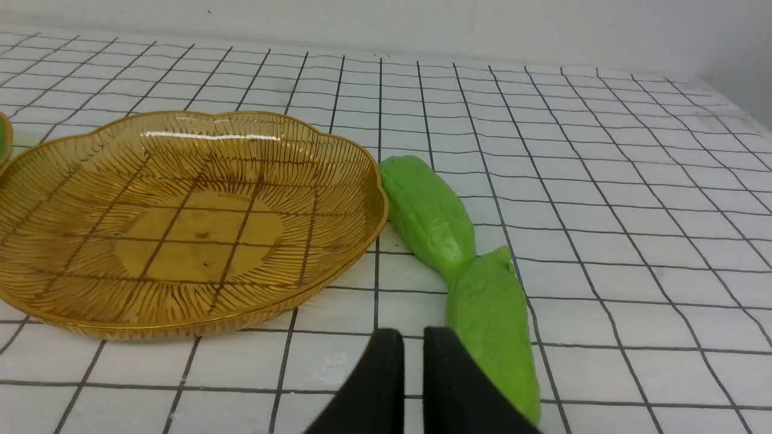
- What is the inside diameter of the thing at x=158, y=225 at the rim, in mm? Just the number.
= 234
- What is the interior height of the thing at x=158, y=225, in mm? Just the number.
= 36
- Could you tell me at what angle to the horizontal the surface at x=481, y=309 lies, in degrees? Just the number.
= 10
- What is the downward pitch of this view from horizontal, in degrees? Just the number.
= 34
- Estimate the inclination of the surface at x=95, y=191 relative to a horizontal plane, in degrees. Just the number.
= 18
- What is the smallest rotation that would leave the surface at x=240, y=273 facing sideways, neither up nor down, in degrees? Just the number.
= 90
